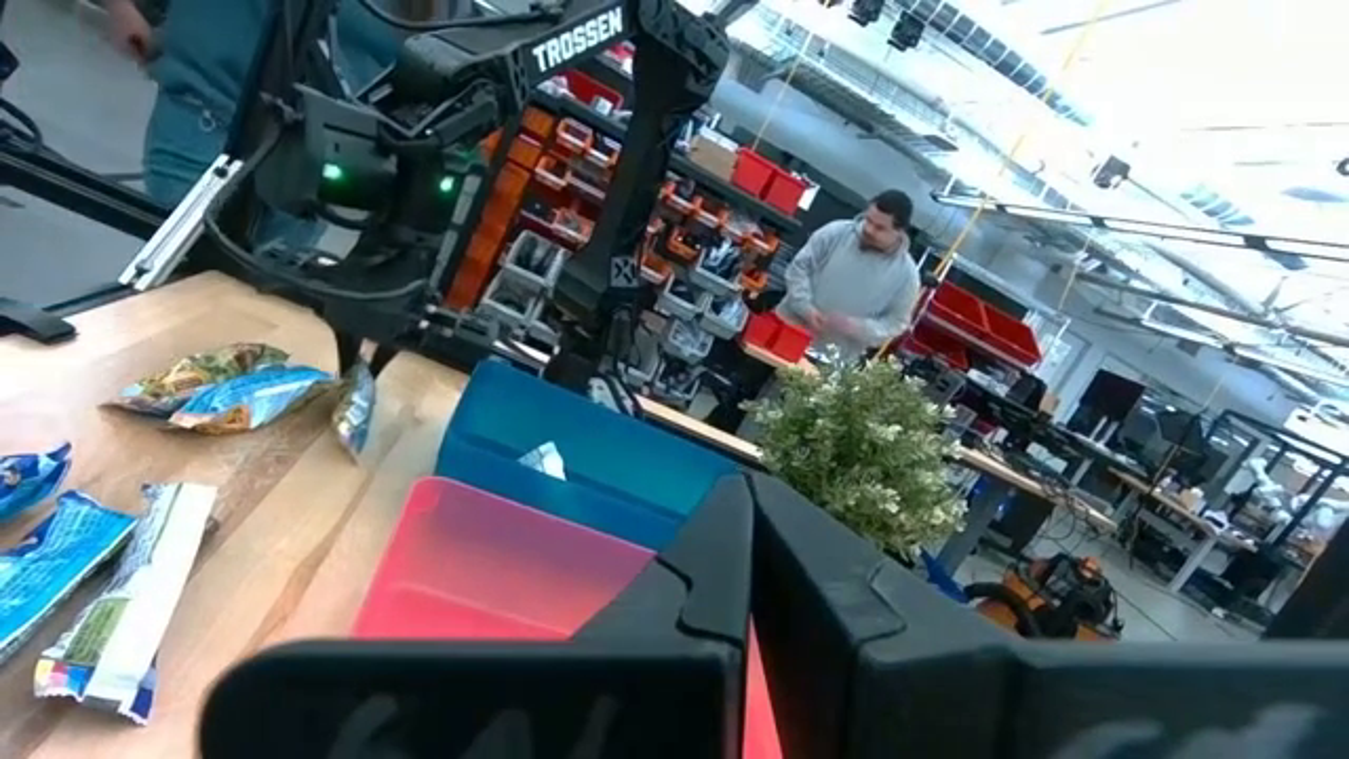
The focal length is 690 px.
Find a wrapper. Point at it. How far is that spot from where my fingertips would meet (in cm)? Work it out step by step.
Where the fingertips would meet: at (745, 498), depth ≈ 10.9 cm
Wrapper: at (161, 393), depth ≈ 40.0 cm
Ahead = object depth - fingertip depth = 40.0 - 10.9 = 29.1 cm
Right of the fingertips ≈ -31.6 cm
Down from the fingertips ≈ -1.2 cm
Distance = √(ahead² + right² + down²) = √(29.1² + (-31.6)² + (-1.2)²) = 43.0 cm
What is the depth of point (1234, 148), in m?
3.821
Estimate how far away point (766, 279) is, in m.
2.271
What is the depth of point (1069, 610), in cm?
240.6
